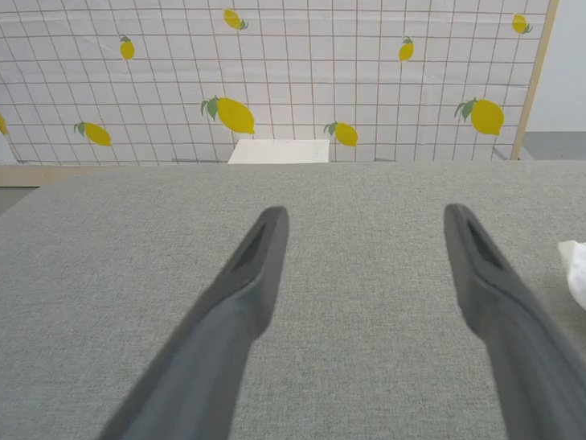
The camera is separated from the lemon-print screen near (255,36) by 80.8 cm.
Comparing how far the spot at pixel (267,37) and the spot at pixel (314,311) are from the camera, the farther is the spot at pixel (267,37).
The lemon-print screen near (255,36) and the spot at pixel (54,43) are 43.2 cm apart.
By my estimate, the spot at pixel (127,63) is 88.0 cm from the camera.
